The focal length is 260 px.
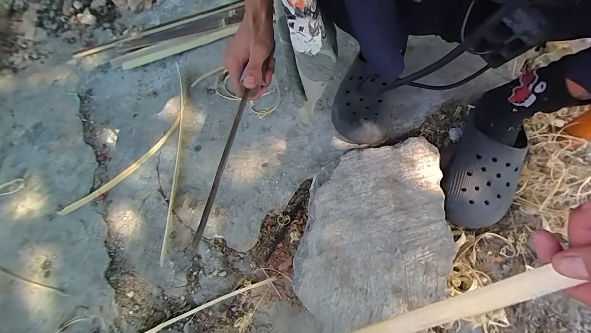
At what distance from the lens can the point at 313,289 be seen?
0.41 m

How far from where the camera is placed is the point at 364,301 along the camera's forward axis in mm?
404

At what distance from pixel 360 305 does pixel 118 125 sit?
2.218 feet

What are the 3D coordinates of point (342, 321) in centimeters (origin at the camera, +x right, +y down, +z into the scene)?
(7.2, 23.5, 39.7)

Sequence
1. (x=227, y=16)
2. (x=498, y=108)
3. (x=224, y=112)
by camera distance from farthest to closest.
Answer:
(x=227, y=16) → (x=224, y=112) → (x=498, y=108)

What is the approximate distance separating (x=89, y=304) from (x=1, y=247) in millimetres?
261

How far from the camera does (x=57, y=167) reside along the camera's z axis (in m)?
0.63

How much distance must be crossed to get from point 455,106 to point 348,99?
9.44 inches

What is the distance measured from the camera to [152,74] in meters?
0.71

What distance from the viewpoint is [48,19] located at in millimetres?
811

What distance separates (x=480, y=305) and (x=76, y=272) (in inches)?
26.89

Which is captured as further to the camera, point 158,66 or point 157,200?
point 158,66

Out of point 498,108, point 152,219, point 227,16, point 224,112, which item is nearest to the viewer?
point 498,108

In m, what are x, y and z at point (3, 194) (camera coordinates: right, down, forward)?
(-0.672, 0.065, 0.602)

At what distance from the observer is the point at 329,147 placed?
553mm

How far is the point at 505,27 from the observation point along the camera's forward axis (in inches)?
10.66

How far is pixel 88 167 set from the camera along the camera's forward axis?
0.62 metres

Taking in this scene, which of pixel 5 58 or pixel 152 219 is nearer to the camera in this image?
pixel 152 219

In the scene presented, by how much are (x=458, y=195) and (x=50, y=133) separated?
954mm

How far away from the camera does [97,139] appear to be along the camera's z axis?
2.137 ft

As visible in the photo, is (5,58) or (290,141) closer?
(290,141)

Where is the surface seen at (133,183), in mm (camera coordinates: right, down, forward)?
(-362, 39, 584)

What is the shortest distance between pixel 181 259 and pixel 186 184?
152 mm
